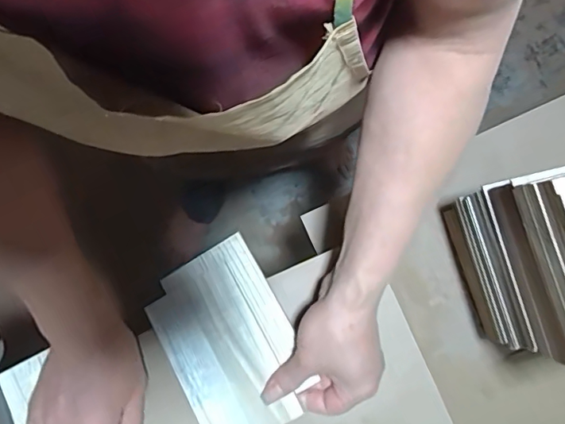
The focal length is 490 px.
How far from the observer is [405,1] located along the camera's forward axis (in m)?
0.35

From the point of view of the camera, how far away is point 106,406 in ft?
1.49

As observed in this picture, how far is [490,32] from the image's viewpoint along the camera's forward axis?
31.4cm

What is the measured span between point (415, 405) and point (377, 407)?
38mm

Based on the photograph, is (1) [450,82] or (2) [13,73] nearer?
(2) [13,73]

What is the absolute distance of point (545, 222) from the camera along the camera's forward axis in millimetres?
394

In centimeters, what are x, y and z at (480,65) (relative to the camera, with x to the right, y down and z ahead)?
(14.5, -10.7, 34.3)

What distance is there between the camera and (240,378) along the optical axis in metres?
0.50

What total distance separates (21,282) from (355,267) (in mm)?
283

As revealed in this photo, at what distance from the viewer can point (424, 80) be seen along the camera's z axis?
0.35 m

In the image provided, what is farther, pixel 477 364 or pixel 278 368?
pixel 477 364

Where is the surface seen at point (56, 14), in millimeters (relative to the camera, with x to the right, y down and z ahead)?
(-111, -98, 234)

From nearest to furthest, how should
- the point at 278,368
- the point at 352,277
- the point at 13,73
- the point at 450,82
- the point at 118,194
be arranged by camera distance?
the point at 13,73 → the point at 450,82 → the point at 352,277 → the point at 278,368 → the point at 118,194

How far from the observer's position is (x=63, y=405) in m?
0.44

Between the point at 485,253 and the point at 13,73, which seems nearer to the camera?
the point at 13,73

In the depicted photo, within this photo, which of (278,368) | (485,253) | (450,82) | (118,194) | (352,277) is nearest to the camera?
(450,82)

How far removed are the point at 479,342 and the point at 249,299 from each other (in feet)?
1.08

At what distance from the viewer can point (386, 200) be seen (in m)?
0.39

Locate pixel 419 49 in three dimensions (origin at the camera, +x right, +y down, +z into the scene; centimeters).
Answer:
(10.2, -12.1, 34.9)

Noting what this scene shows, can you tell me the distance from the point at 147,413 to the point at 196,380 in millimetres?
56

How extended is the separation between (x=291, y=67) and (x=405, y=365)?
0.34 meters

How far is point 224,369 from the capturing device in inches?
19.62

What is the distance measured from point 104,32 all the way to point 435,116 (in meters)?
0.23
